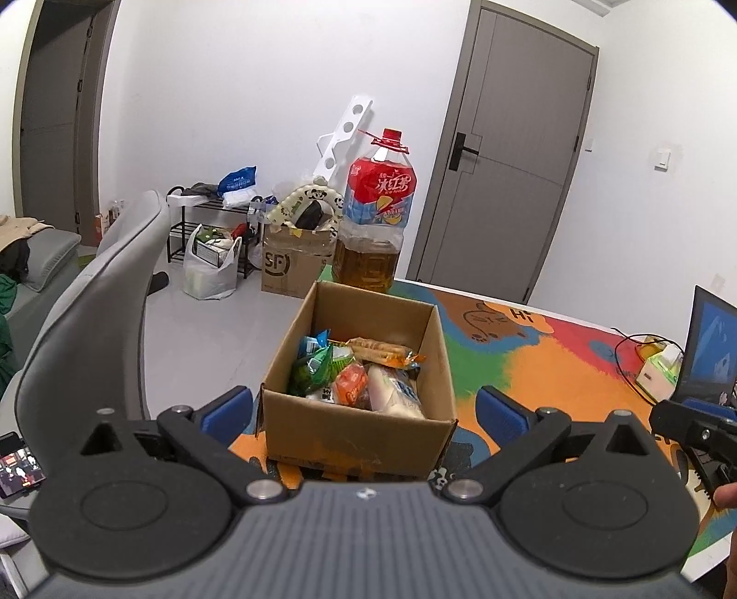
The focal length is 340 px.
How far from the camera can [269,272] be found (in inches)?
73.21

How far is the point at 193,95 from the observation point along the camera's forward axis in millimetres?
1678

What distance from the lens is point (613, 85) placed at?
122.3 cm

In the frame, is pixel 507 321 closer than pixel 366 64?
Yes

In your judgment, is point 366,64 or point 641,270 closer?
point 641,270

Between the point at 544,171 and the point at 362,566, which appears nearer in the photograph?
the point at 362,566

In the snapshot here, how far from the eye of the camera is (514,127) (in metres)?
1.660

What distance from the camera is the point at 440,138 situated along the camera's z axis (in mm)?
1747

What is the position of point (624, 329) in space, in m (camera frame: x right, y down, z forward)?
(1.109, 0.094, 1.157)

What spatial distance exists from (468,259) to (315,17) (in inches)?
69.88

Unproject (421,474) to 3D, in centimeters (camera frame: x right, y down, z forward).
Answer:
(4.9, 14.6, 27.3)

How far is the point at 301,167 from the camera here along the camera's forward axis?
74.43 inches

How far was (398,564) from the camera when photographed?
0.041m

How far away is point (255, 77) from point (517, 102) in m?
1.546

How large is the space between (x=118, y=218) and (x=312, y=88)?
160.8cm

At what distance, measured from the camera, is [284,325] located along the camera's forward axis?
5.635 ft

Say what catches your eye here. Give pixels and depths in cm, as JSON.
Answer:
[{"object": "cardboard box", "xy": [359, 433], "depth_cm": 25.2}]

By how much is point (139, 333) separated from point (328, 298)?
12.51 inches
